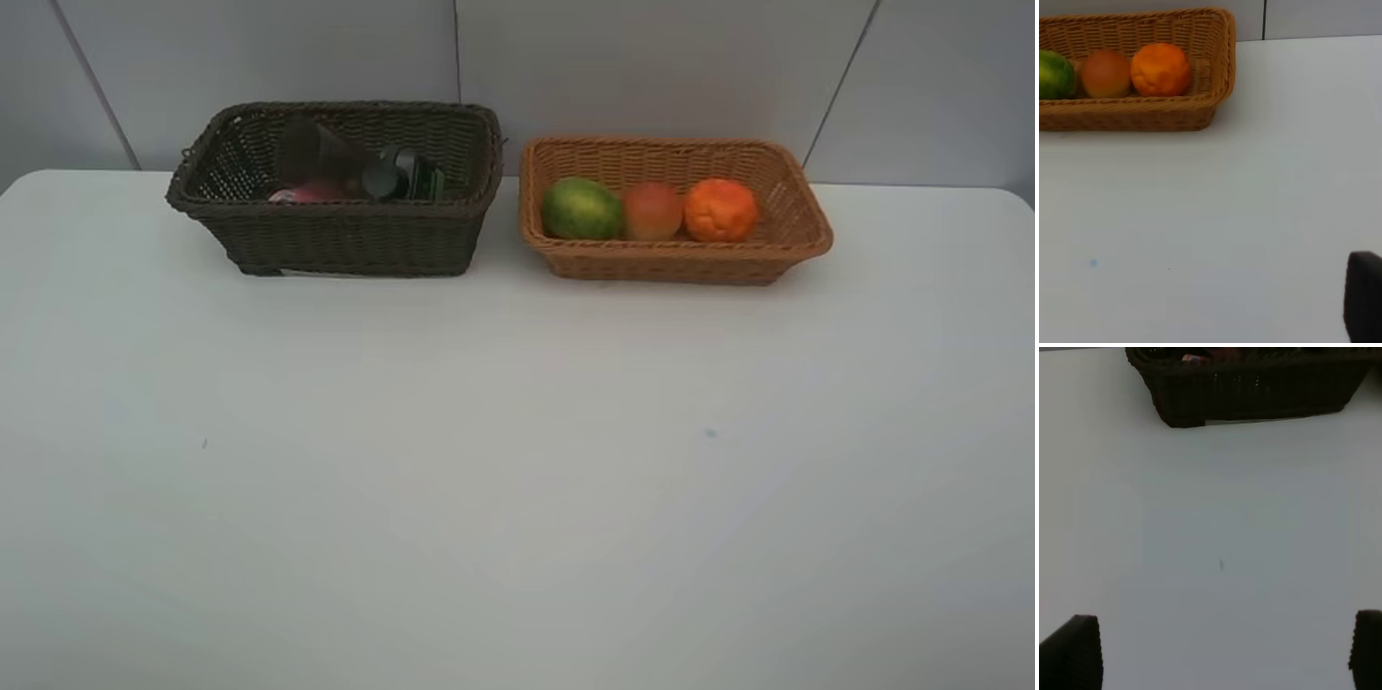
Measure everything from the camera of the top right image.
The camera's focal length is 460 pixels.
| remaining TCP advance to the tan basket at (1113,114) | 40.3 centimeters. |
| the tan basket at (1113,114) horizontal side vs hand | Left. |
